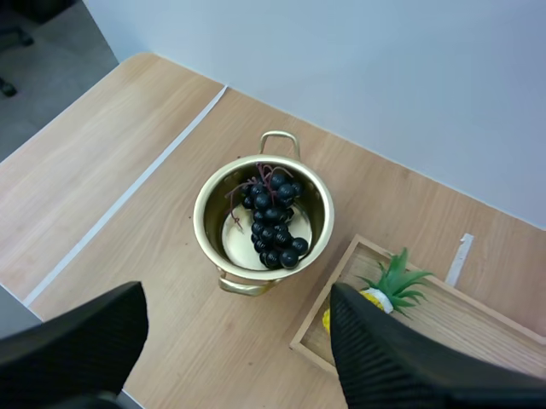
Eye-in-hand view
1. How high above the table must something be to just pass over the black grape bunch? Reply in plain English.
Its top is 8.2 cm up.
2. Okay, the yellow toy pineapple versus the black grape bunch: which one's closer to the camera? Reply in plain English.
It's the yellow toy pineapple.
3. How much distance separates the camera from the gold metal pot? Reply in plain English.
42.1 cm or so.
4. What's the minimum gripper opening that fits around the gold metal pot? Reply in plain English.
My estimate is 16.2 cm.
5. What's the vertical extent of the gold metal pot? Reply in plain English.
I'd say 9.5 cm.
